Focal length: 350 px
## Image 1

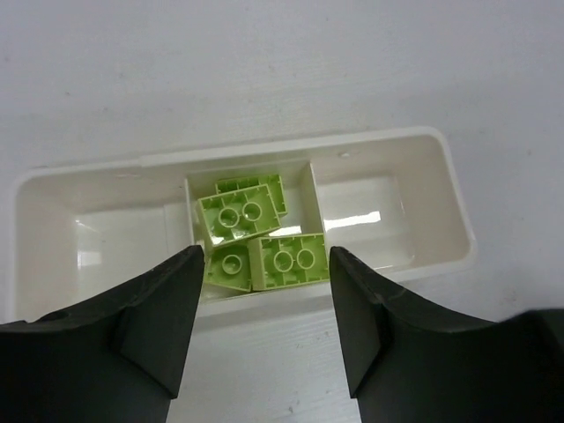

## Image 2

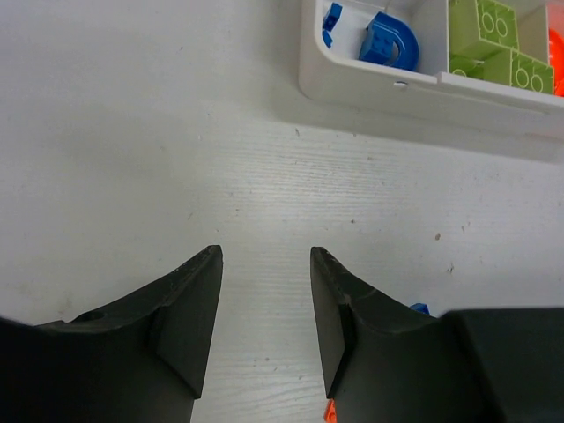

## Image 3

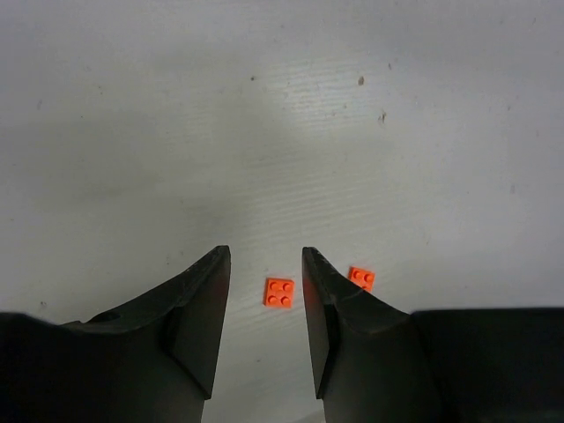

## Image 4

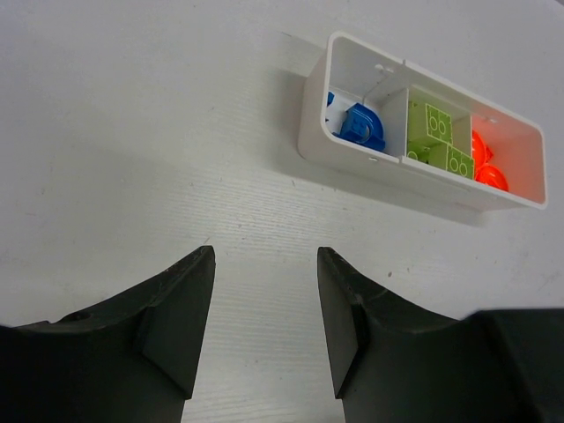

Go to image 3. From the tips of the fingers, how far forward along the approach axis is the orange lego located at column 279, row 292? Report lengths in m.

0.011

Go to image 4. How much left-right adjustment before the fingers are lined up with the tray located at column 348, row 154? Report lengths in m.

right: 0.059

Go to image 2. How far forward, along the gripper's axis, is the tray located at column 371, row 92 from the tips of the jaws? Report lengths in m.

0.117

